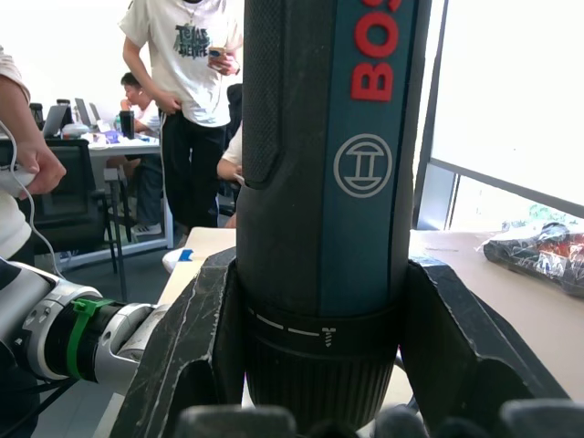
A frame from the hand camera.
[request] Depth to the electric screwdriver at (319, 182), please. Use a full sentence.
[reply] The z-distance from the camera to the electric screwdriver at (319, 182) is 0.063 m.
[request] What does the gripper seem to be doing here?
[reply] It seems to be holding a Bosch power tool between its black fingers.
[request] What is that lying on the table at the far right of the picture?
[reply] A clear plastic bag with dark items inside
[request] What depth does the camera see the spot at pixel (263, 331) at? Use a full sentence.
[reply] In this image, the depth of the spot at pixel (263, 331) is roughly 0.076 m.
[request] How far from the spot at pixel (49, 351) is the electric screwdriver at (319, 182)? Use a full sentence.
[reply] The real-world distance between the electric screwdriver at (319, 182) and the spot at pixel (49, 351) is approximately 0.268 m.
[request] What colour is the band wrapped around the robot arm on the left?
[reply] Green
